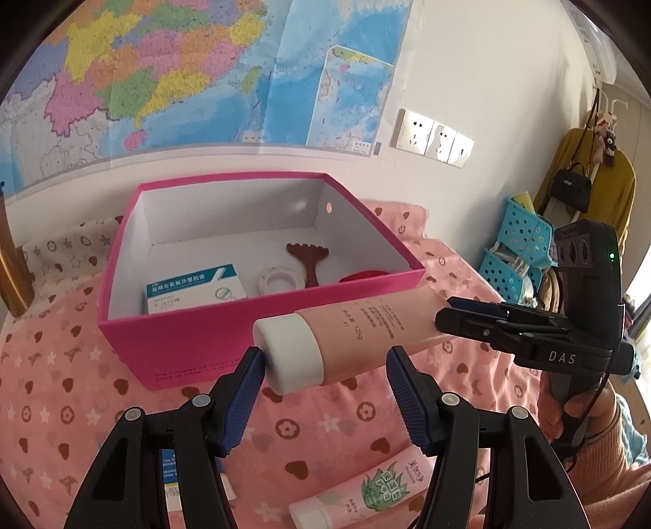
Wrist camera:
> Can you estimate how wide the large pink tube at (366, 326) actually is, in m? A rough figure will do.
approx. 0.04 metres
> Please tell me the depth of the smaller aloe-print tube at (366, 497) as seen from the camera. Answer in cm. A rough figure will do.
approx. 14 centimetres
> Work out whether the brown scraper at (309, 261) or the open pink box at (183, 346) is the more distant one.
the brown scraper
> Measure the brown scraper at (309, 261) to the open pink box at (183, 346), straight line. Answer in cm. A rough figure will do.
approx. 23 centimetres
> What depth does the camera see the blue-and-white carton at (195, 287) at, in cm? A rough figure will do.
approx. 26 centimetres
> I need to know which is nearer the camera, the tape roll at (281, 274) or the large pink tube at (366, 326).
the large pink tube
